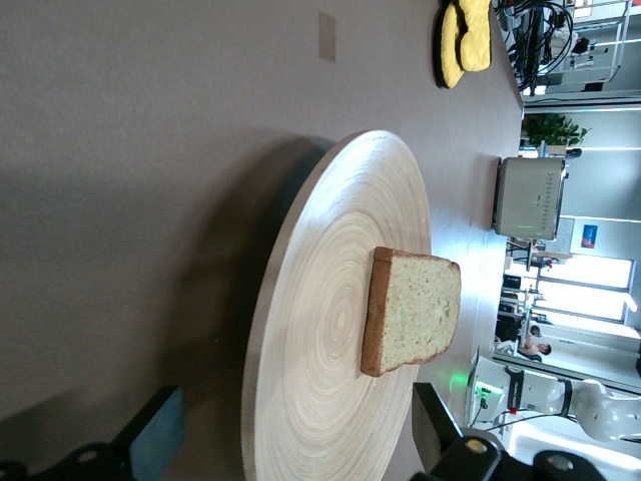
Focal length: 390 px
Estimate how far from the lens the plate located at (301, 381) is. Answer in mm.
265
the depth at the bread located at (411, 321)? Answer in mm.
380
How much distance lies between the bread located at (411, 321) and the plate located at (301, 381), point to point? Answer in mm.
153
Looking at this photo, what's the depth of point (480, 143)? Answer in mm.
885
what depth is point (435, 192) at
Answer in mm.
572
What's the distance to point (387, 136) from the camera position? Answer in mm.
278
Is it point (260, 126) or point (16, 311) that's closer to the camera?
point (16, 311)
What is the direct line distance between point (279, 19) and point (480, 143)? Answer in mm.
772
